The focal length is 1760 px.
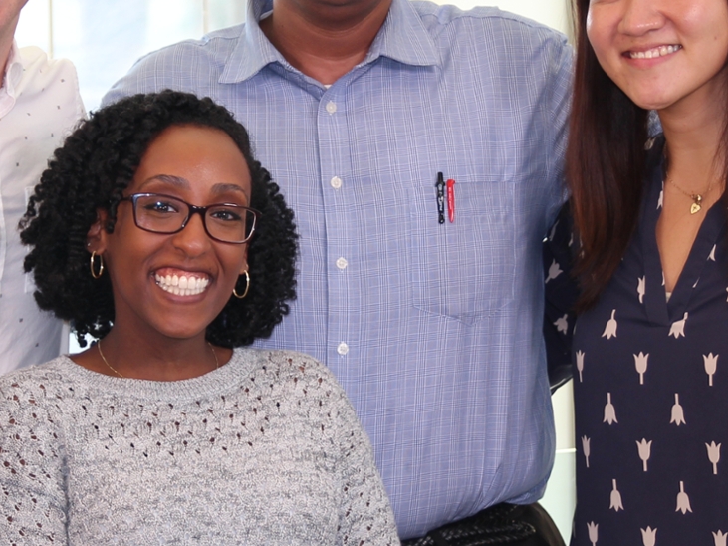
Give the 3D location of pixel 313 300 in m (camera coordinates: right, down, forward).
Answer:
(-0.06, 0.03, 2.22)

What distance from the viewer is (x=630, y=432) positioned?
6.36 feet

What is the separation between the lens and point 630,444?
1938mm

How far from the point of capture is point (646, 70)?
6.45ft

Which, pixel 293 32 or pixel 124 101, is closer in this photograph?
pixel 124 101

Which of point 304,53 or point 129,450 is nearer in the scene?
point 129,450

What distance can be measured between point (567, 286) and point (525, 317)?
67 millimetres

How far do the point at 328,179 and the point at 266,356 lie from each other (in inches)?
14.8

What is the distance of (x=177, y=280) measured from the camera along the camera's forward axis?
1.85 meters

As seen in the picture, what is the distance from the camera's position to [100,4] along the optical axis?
19.7 feet

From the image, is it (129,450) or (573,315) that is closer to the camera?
(129,450)

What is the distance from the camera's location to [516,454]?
2.22 meters

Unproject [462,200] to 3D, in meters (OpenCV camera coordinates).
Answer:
(0.12, -0.09, 2.25)

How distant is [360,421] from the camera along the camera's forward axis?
2.05 meters

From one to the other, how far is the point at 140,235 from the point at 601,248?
544 mm

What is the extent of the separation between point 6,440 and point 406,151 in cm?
73

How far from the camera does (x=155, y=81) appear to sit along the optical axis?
232 centimetres

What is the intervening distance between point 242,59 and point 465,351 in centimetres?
48

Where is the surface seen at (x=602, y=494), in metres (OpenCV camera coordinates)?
(0.27, 0.25, 1.98)

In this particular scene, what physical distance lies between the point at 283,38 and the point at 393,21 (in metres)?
0.16

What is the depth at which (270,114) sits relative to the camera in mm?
2288
